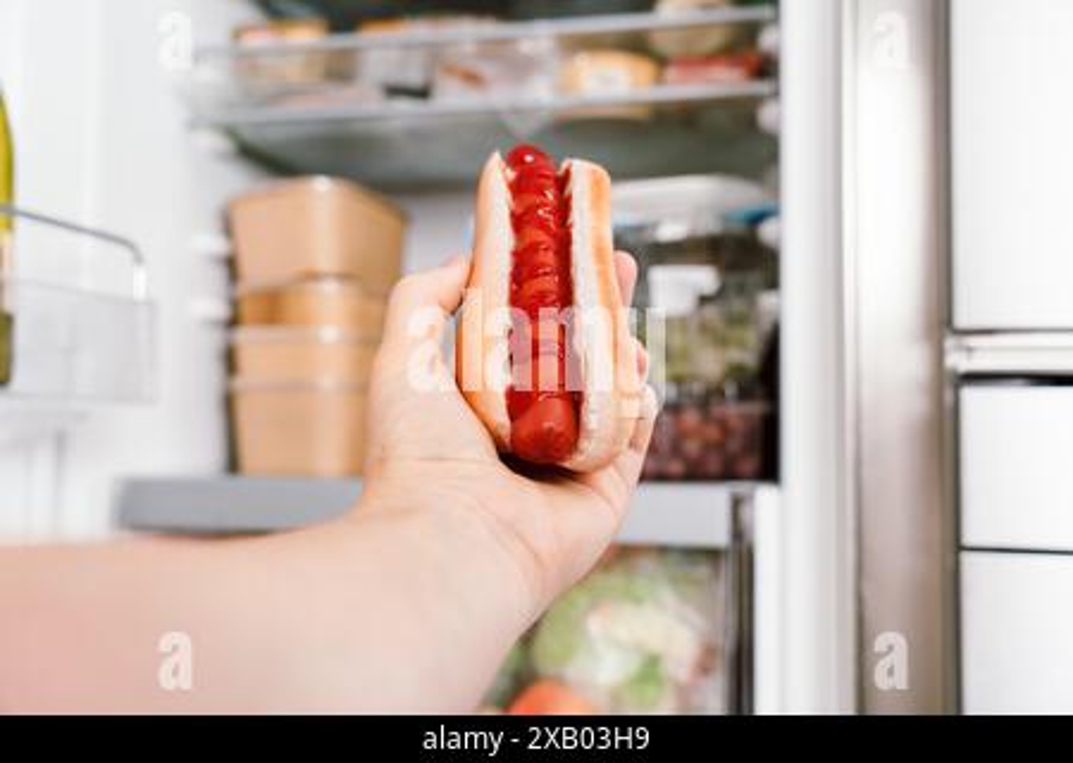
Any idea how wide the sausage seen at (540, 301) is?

about 1.0 in

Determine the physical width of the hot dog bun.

about 2.8 in

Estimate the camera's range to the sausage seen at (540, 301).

about 28.2 in

